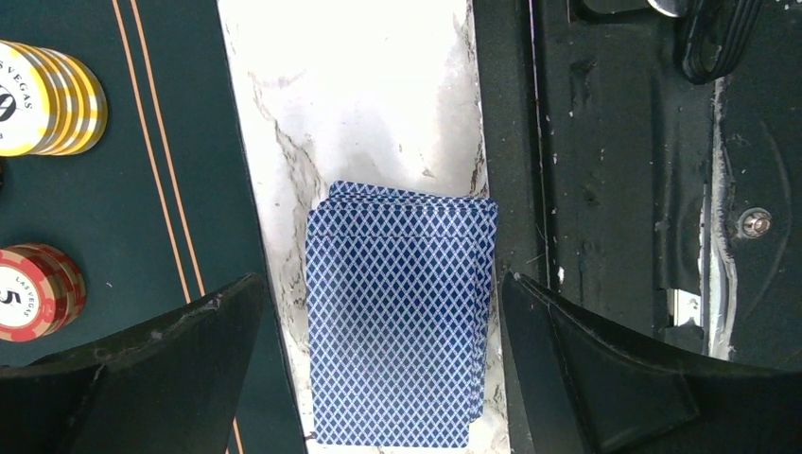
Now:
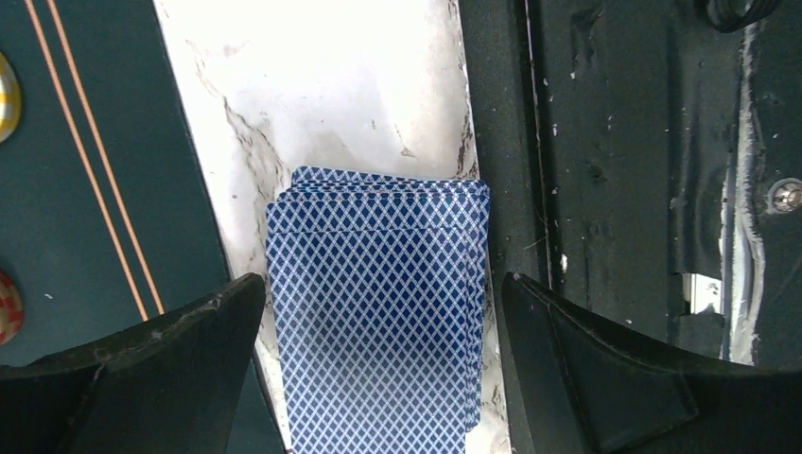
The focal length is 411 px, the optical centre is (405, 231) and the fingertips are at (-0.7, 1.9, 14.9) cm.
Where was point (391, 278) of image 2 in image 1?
[410, 278]
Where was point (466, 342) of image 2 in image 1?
[473, 339]
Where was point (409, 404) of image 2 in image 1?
[421, 393]
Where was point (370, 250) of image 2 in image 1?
[394, 253]
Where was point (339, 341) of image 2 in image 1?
[362, 333]
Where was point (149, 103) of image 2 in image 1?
[213, 123]
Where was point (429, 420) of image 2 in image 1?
[438, 408]
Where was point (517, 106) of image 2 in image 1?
[524, 137]
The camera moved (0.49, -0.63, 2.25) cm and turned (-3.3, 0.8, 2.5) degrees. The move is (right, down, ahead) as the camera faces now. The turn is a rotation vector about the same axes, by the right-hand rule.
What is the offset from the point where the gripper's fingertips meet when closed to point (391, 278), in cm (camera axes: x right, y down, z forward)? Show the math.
In image 1: (410, 278)
Lens distortion: small
Without the rotation = (410, 278) rotated by (3.3, -0.8, -2.5) degrees = (406, 254)
Parallax in y = 254 − 278 = -24 px
Pixels from centre = 254 − 231 = 23 px
Depth = (focal length × move down − pixels from centre × move ahead) / parallax = (411 × (-0.63) − 23 × 2.25) / (-24) = (-258.93 − 51.75) / (-24) = -310.68 / (-24) = 12.9 cm
Right of the camera = (x − centre x) × depth / focal length = (391 − 405) × 12.9 / 411 = -0.4 cm
Down from the camera = (y − centre y) × depth / focal length = (278 − 231) × 12.9 / 411 = 1.5 cm
From the fingertips = (right, down, depth) − fingertips = (-0.4, 1.5, 12.9) − (-0.7, 1.9, 14.9) = (0.3, -0.4, -2.0) cm
Is that point where the fingertips would close? maybe
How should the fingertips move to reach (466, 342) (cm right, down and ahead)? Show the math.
In image 1: (473, 339)
Lens distortion: small
Without the rotation = (473, 339) rotated by (3.3, -0.8, -2.5) degrees = (470, 311)
Parallax in y = 311 − 342 = -31 px
Pixels from centre = 311 − 231 = 80 px
Depth = (focal length × move down − pixels from centre × move ahead) / parallax = (411 × (-0.63) − 80 × 2.25) / (-31) = (-258.93 − 180) / (-31) = -438.93 / (-31) = 14.2 cm
Right of the camera = (x − centre x) × depth / focal length = (466 − 405) × 14.2 / 411 = 2.1 cm
Down from the camera = (y − centre y) × depth / focal length = (342 − 231) × 14.2 / 411 = 3.8 cm
From the fingertips = (right, down, depth) − fingertips = (2.1, 3.8, 14.2) − (-0.7, 1.9, 14.9) = (2.8, 1.9, -0.7) cm
Is that point where the fingertips would close? maybe
